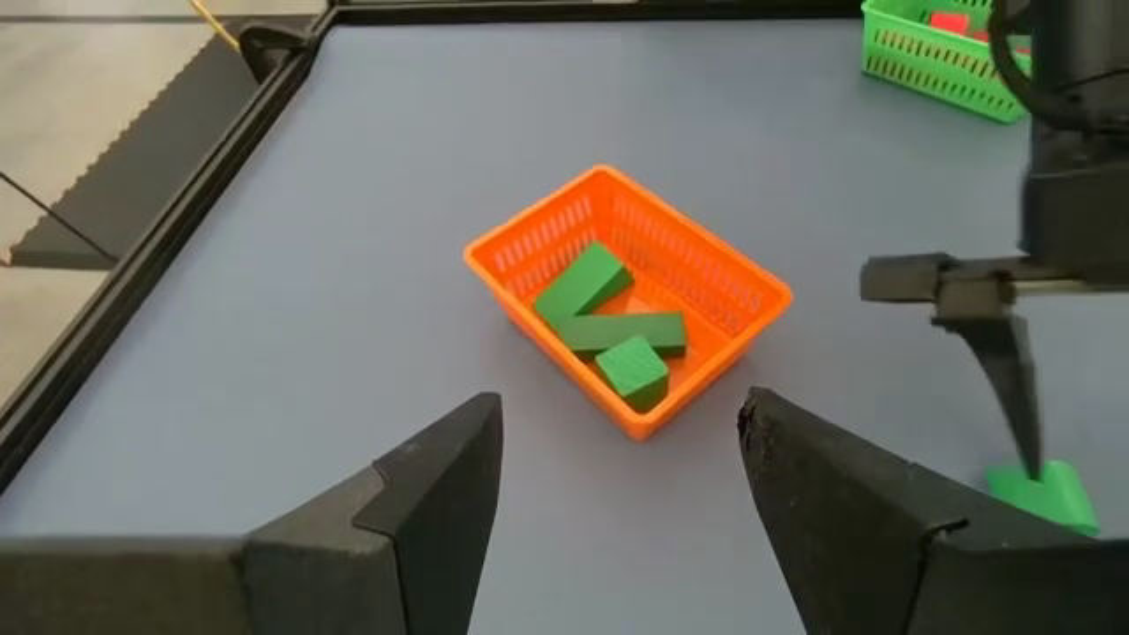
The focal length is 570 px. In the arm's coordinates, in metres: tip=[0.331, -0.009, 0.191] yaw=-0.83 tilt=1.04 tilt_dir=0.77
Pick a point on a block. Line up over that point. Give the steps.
Block: at (632, 367)
Where the gripper would land: below the image
Error right in the image ≈ 0.013 m
Error up in the image ≈ 0.121 m
Image right, in the arm's axes = (cos(yaw), sin(yaw)) = (cos(-0.83), sin(-0.83)) = (0.675, -0.738)
Image up, in the arm's axes = (-sin(yaw), cos(yaw)) = (0.738, 0.675)
Move = error right · image right + error up · image up = 0.013 · (0.675, -0.738) + 0.121 · (0.738, 0.675) = (0.098, 0.072) m
Target = tip + move = (0.331, -0.009) + (0.098, 0.072) = (0.429, 0.063) m
Length of the move = √(0.098² + 0.072²) = 0.122 m
Lined up already (within 0.02 m)? 0.122 ≥ 0.02, so no
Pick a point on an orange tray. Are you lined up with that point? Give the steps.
Orange tray: at (699, 281)
Where the gripper would land: below the image
Error right in the image ≈ 0.058 m
Error up in the image ≈ 0.180 m
Image right, in the arm's axes = (cos(yaw), sin(yaw)) = (cos(-0.83), sin(-0.83)) = (0.675, -0.738)
Image up, in the arm's axes = (-sin(yaw), cos(yaw)) = (0.738, 0.675)
Move = error right · image right + error up · image up = 0.058 · (0.675, -0.738) + 0.180 · (0.738, 0.675) = (0.172, 0.079) m
Target = tip + move = (0.331, -0.009) + (0.172, 0.079) = (0.503, 0.070) m
Length of the move = √(0.172² + 0.079²) = 0.189 m
Lined up (within 0.02 m)? 0.189 ≥ 0.02, so no
